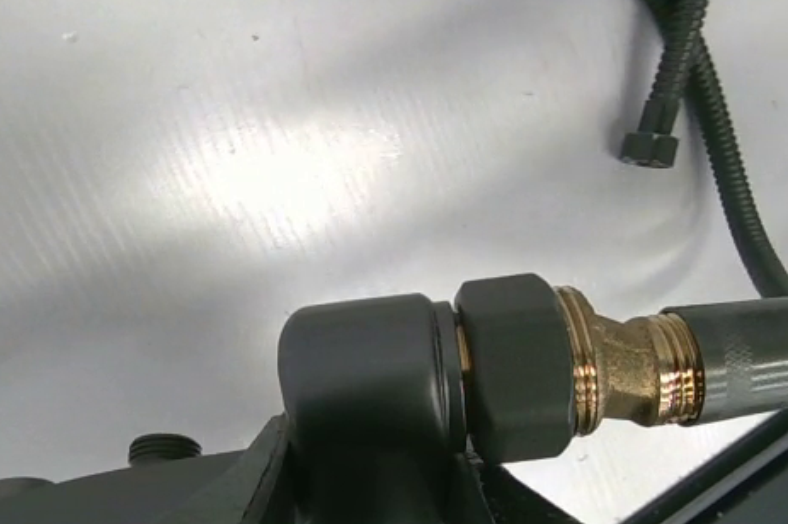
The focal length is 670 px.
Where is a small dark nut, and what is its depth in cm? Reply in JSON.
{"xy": [521, 409], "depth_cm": 11.7}
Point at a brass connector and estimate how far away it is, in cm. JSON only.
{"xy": [639, 371], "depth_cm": 12.4}
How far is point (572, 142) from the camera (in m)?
0.30
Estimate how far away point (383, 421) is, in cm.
11.9
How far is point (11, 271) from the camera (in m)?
0.22
